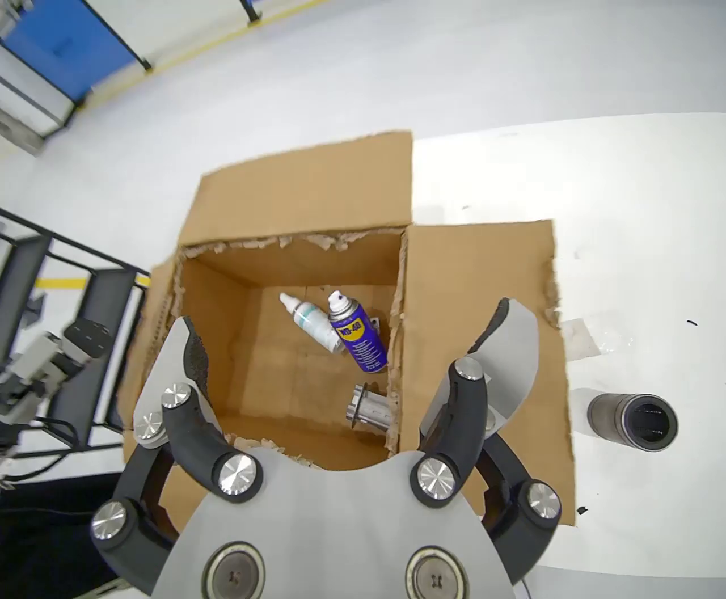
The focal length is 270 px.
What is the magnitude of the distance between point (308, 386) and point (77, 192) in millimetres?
3253

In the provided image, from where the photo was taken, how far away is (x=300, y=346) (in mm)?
432

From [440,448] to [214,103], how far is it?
270.0cm

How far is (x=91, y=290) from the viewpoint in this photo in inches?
49.04

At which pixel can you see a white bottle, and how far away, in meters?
[310,321], 0.397 meters

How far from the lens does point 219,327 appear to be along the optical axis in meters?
0.411

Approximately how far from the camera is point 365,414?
334mm

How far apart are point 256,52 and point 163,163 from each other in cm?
116.2

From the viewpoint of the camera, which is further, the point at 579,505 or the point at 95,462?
the point at 95,462

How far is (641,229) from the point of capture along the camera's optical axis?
0.332 m

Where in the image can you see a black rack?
(18, 283)

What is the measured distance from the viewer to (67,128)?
294.2 cm

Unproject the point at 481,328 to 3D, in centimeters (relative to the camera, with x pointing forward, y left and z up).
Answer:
(22.1, -10.3, -2.8)

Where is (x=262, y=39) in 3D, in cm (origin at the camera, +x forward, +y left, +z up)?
(211.3, 75.5, 209.5)

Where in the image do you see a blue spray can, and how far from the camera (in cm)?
(358,338), 32.4 cm

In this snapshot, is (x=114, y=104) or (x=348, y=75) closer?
(x=348, y=75)

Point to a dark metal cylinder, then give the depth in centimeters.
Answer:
(633, 422), 23.4 centimeters

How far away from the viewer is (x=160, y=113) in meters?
2.250

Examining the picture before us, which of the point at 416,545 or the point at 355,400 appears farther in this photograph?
the point at 355,400

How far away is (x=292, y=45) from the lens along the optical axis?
6.402 ft

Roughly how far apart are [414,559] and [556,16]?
2.329 m
